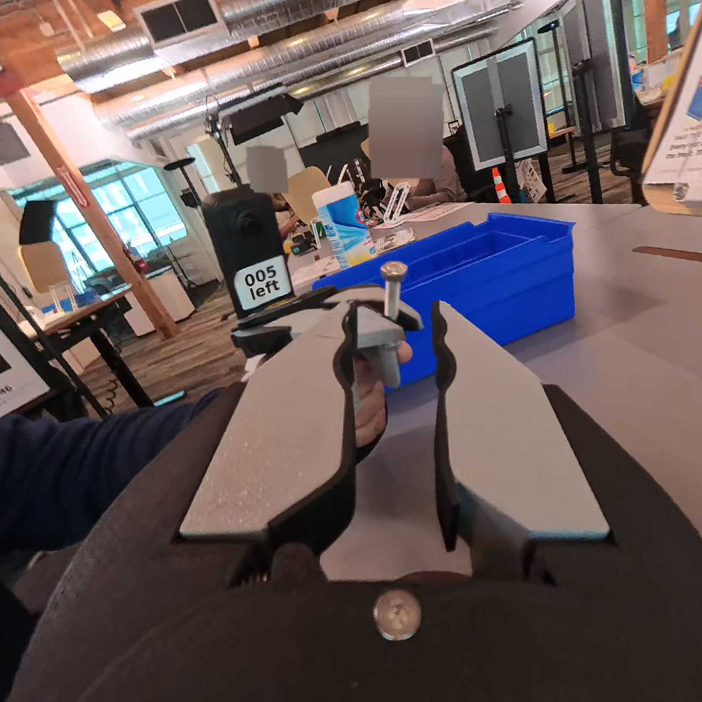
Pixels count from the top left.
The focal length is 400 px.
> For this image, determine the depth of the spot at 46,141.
around 4452 millimetres
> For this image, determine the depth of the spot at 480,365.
around 97 millimetres
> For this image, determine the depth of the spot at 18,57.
around 4138 millimetres
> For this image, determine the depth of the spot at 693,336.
around 299 millimetres
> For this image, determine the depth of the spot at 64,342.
around 2095 millimetres
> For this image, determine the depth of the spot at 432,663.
around 45 millimetres
